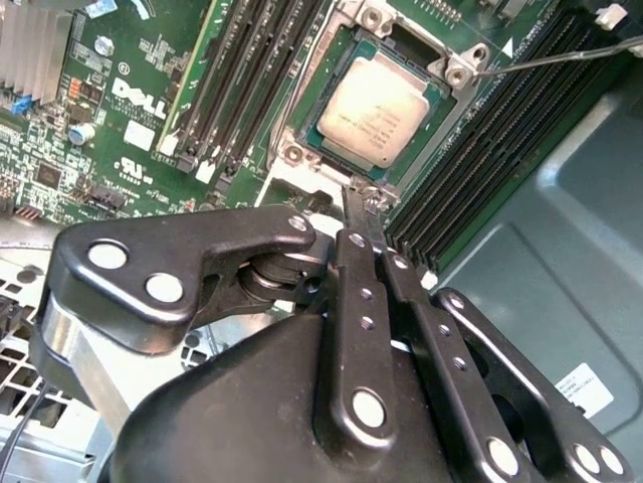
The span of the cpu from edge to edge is 4.3 cm.
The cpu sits 18.3 cm from the camera.
